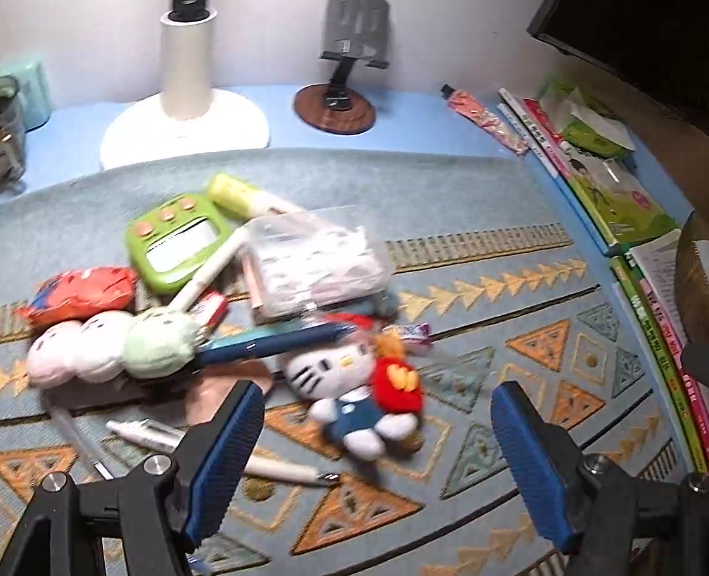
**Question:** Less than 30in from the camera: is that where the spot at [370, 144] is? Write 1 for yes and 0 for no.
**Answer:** 1

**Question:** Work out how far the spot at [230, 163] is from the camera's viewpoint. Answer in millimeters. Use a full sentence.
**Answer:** The camera sees the spot at [230, 163] at a depth of 289mm.

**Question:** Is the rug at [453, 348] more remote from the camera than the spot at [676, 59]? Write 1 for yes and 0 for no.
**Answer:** 0

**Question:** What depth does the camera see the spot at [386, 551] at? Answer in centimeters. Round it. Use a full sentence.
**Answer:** Seen from the camera, the spot at [386, 551] lies at a depth of 19cm.

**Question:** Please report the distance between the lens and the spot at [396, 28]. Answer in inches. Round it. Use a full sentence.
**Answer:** The estimated depth of the spot at [396, 28] from the camera is 15in.

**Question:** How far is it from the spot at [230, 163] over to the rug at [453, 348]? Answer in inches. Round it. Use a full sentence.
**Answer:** Between the spot at [230, 163] and the rug at [453, 348], the distance is 9in.

